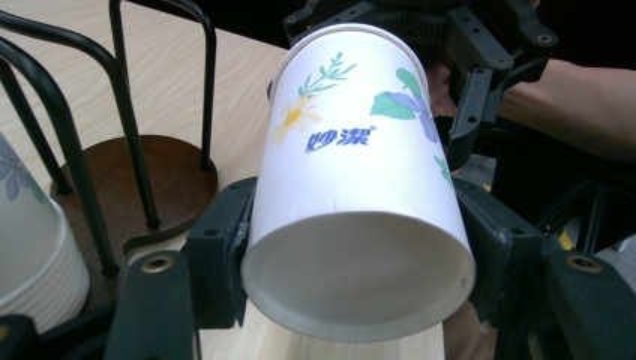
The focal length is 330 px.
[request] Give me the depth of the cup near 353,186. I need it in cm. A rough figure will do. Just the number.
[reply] 6
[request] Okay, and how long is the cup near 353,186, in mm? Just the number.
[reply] 91
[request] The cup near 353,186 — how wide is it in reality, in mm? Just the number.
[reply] 46
